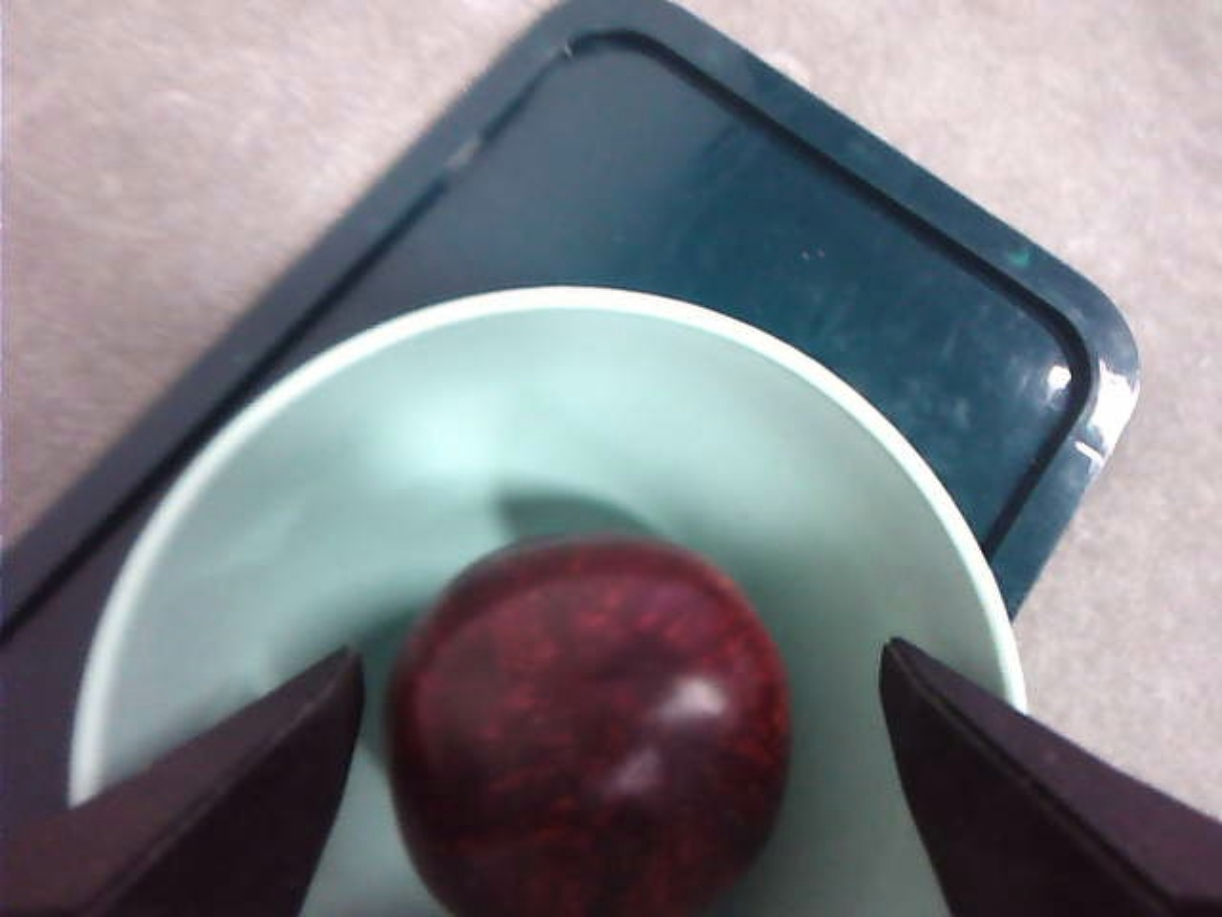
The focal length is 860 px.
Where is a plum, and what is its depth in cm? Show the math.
Position in the image: (594, 734)
Edges: (390, 728), (789, 728)
Apparent size = 789 - 390 = 399 px
Actual size ≈ 5.2 cm
Distance = focal length × actual size / apparent size = 860 × 5.2 / 399 = 11.2 cm
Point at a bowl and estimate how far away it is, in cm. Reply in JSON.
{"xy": [289, 518], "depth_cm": 13.3}
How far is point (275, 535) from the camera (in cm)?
13.1
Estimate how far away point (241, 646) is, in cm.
12.9
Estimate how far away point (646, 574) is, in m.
0.118
